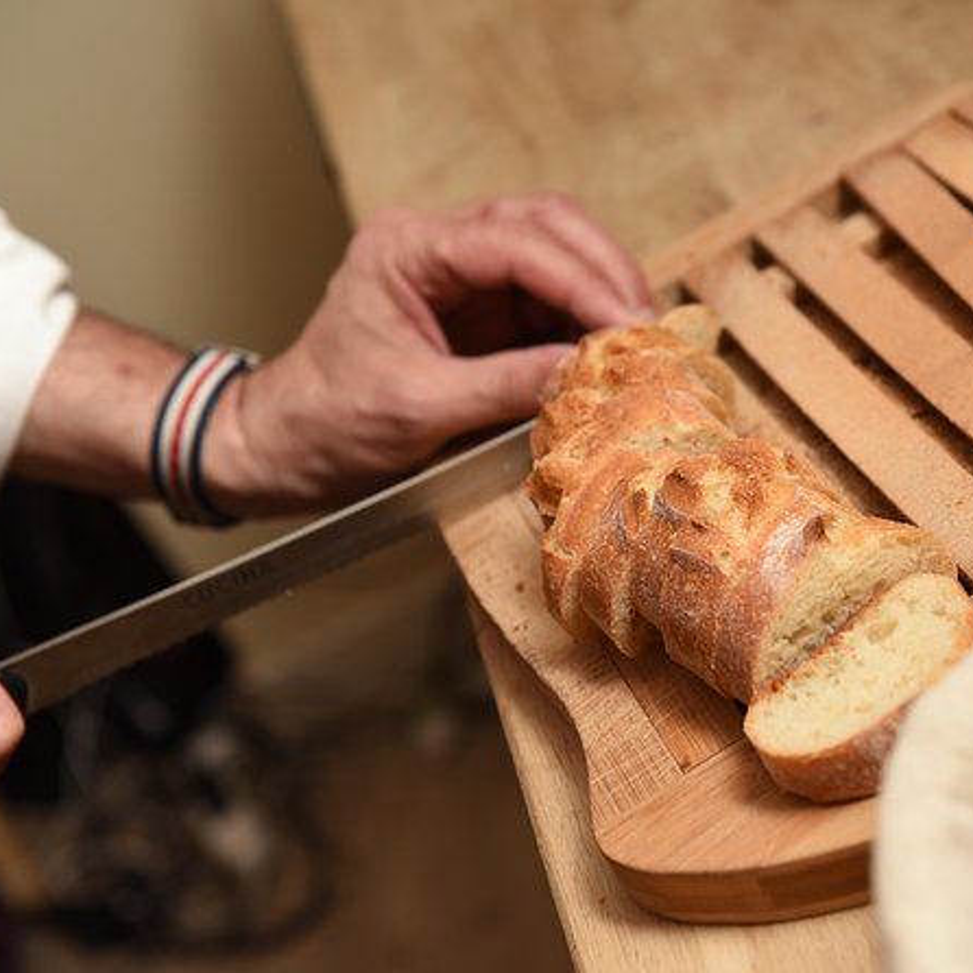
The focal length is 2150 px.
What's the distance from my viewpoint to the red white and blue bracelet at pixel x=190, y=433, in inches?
I'd estimate 37.4 in.

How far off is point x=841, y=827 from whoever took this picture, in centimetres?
Somewhere near 66.9 cm.

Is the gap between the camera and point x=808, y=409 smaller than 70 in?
yes

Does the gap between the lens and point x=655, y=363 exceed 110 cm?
no

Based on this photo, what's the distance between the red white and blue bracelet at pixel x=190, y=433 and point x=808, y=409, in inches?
~11.8 in

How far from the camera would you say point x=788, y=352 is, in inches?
Roughly 33.2 in.

